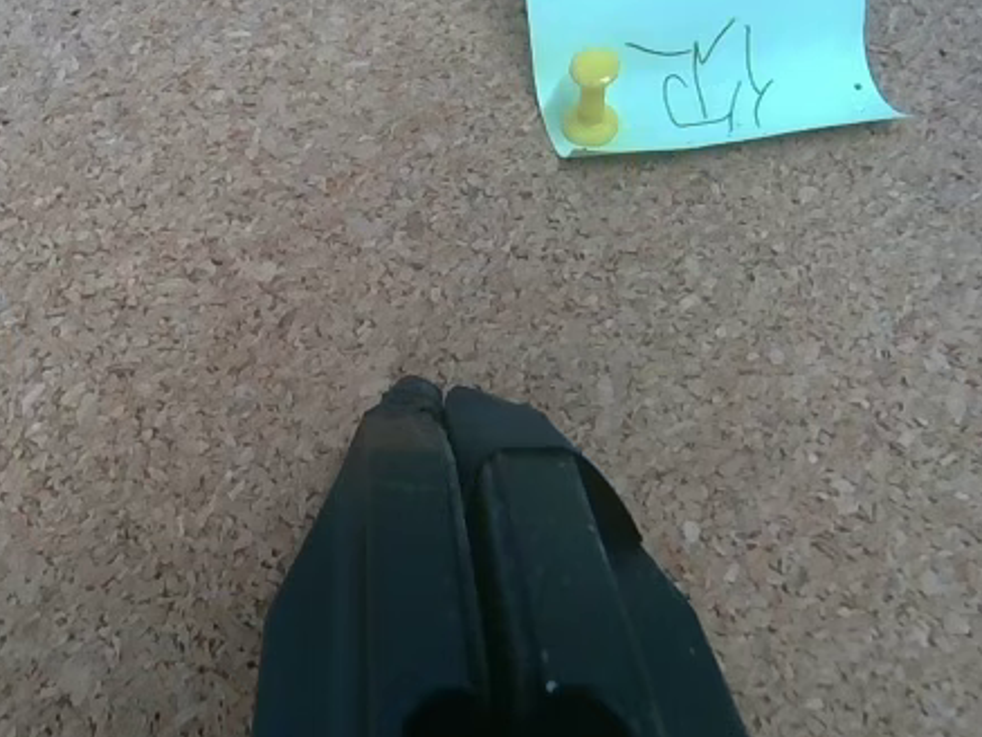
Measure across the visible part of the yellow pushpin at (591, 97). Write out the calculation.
Actual span ≈ 1.3 cm
Edges: (590, 147), (593, 50)
Apparent span = √((593 − 590)² + (147 − 50)²) = 97 px
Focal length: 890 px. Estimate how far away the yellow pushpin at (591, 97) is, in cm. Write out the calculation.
Distance = focal length × actual span ÷ apparent span = 890 × 1.3 ÷ 97 = 11.9 cm
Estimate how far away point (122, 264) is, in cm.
11.6
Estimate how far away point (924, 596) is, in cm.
9.6
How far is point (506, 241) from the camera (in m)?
0.119
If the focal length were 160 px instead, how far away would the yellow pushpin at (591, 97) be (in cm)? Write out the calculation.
Distance = focal length × actual span ÷ apparent span = 160 × 1.3 ÷ 97 = 2.1 cm
